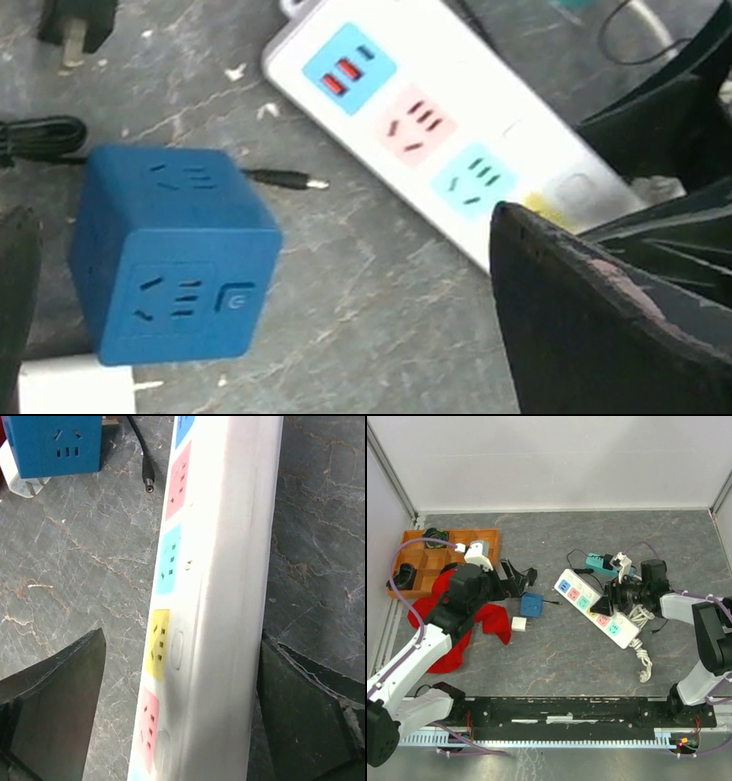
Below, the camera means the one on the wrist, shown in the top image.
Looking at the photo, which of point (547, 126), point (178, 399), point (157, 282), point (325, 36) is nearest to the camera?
point (157, 282)

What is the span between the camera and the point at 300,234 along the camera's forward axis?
14.66 inches

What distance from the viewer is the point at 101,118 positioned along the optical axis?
32.4 cm

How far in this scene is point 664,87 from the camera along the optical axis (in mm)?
393

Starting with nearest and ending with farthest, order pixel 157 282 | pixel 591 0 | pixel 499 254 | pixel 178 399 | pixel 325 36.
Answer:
1. pixel 499 254
2. pixel 157 282
3. pixel 178 399
4. pixel 325 36
5. pixel 591 0

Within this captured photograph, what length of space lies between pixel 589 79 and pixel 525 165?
0.485 ft

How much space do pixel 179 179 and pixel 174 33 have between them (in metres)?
0.100

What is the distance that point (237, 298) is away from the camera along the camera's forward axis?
0.279m

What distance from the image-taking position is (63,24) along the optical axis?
0.963ft

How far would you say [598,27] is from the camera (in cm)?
52.1

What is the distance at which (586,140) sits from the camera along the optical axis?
0.413 meters

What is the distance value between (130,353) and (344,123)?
0.152 meters

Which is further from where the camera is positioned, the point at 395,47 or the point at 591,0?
the point at 591,0

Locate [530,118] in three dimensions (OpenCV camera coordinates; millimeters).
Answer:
(77, -43, 381)

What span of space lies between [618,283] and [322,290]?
27.4 cm

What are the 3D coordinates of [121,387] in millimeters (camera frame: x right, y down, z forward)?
(-92, 67, 288)

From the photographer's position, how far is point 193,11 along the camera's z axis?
0.355 meters

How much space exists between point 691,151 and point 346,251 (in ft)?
0.607

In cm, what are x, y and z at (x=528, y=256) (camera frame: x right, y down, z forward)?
(2.6, 0.8, 13.1)

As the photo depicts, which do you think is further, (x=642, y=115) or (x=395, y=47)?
(x=642, y=115)

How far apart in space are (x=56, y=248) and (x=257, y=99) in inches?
4.66

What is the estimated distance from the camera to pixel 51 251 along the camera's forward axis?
30.5 centimetres

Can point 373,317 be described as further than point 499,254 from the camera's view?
Yes
